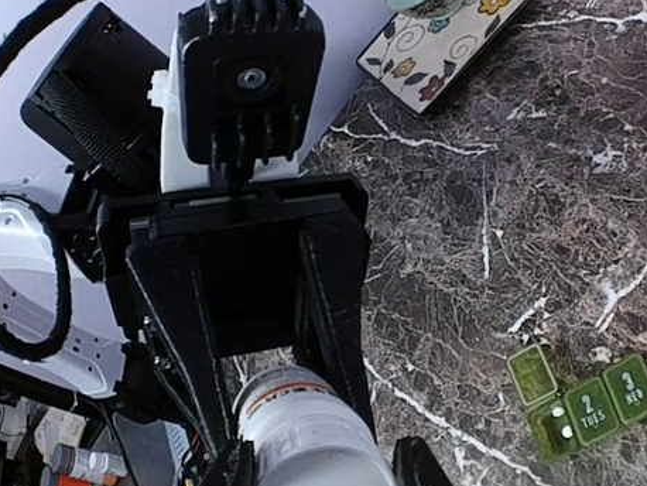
> What's the depth of the spot at 550,476 in this frame (cm)?
28.2 cm
> What's the depth of the spot at 538,485 in this frame (cm)?
28.5 cm
> What's the depth of the spot at 293,130 in this frame (cm)?
13.4 cm
> What's the depth of the spot at 112,17 in this frame (cm)?
18.9 cm
> What's the depth of the spot at 640,33 in this frame (cm)?
35.4 cm
> What's the depth of the spot at 339,431 in this frame (cm)?
9.1 cm
> Between the spot at 640,33 and the spot at 339,431, what's the distance (cm)?
45.5 cm
